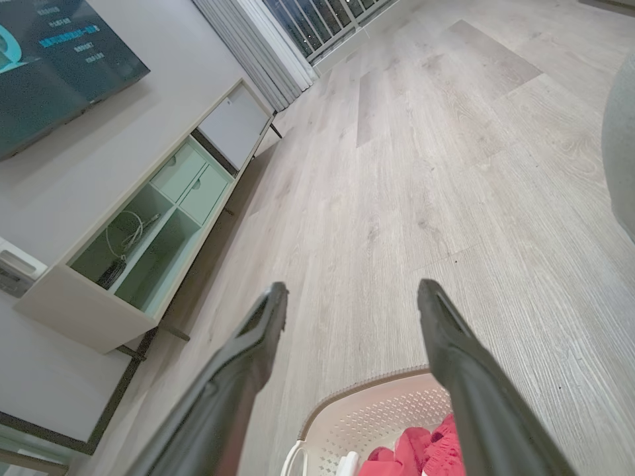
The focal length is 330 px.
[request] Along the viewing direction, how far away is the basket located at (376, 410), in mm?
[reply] I'd say 523 mm.
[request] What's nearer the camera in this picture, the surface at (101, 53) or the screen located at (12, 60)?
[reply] The screen located at (12, 60) sits closer.
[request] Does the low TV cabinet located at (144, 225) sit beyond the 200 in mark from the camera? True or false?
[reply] False.
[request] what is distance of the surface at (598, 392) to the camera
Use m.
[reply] Its depth is about 0.421 m.
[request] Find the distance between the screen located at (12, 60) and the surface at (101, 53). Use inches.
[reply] Somewhere around 19.9 in.
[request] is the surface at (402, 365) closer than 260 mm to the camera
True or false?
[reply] False.
